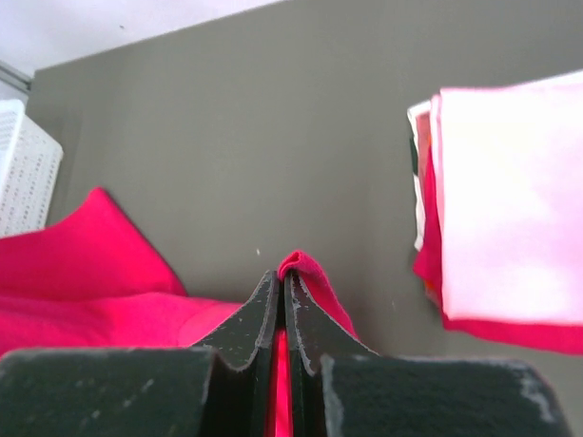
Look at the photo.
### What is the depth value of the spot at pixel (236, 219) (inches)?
20.1 inches

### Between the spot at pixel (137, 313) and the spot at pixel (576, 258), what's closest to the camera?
The spot at pixel (576, 258)

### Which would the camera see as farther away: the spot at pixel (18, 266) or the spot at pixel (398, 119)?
The spot at pixel (18, 266)

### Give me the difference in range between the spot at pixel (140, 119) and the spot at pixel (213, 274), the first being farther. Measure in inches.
5.3 inches

